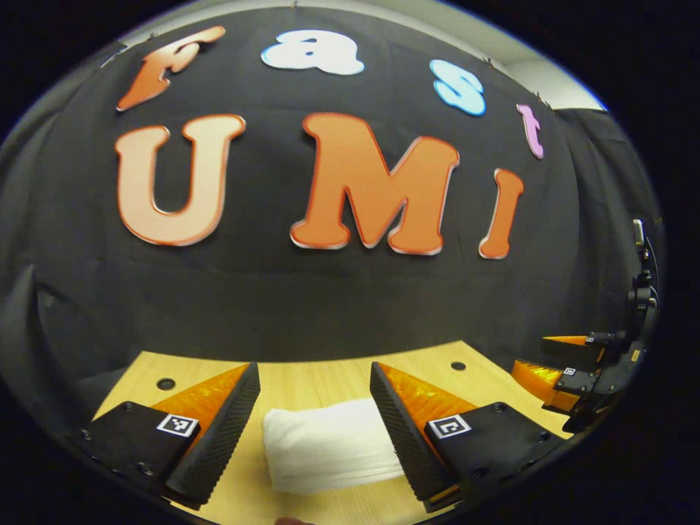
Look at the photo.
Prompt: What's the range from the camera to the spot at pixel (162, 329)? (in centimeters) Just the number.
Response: 42.4

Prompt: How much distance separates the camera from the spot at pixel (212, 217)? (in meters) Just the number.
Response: 0.355

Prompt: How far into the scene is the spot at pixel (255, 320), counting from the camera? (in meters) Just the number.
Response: 0.454

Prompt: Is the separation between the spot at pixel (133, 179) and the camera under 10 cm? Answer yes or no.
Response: No

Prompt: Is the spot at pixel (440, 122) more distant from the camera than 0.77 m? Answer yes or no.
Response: No

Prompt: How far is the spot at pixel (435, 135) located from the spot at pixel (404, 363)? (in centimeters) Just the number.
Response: 59.6

